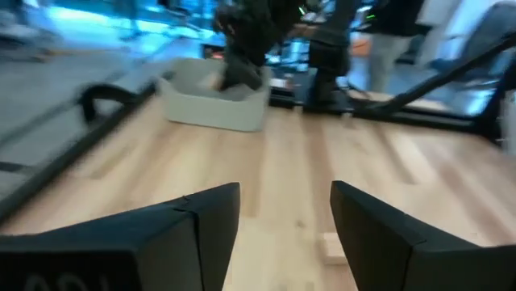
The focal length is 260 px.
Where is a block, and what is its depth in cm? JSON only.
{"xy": [330, 246], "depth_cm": 26.9}
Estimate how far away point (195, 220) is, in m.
0.068
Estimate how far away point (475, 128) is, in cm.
58.1
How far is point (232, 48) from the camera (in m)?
0.410
